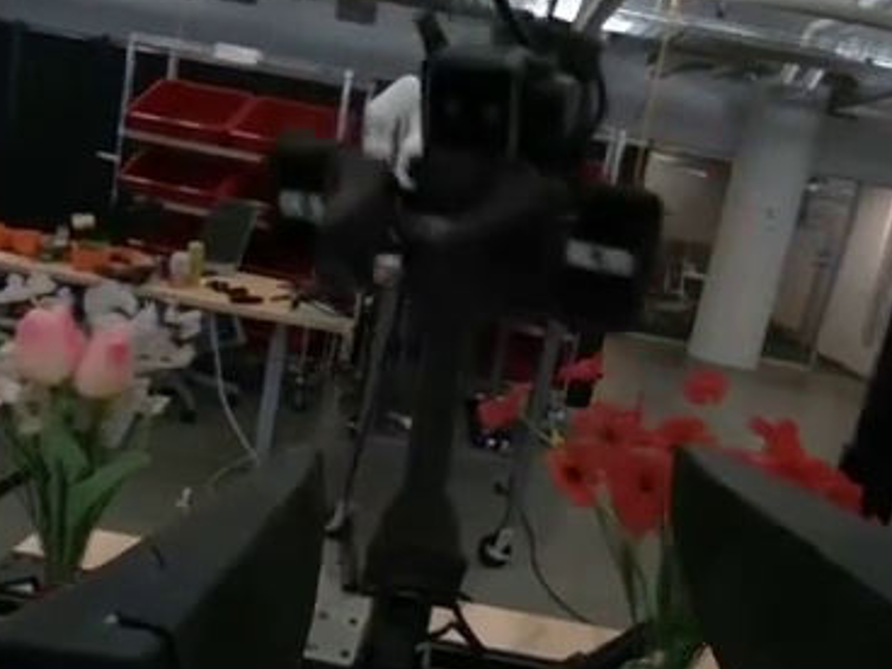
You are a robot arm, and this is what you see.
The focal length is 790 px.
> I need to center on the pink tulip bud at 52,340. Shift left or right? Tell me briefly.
Looks like left.
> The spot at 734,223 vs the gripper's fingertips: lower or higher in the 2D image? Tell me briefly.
The spot at 734,223 is higher in the 2D image.
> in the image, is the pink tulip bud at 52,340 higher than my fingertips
Yes.
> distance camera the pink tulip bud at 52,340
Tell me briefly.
Estimated at 44.0 cm.
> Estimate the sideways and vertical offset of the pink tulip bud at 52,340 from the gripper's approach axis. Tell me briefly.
Move 22.8 cm to the left and 9.1 cm down.
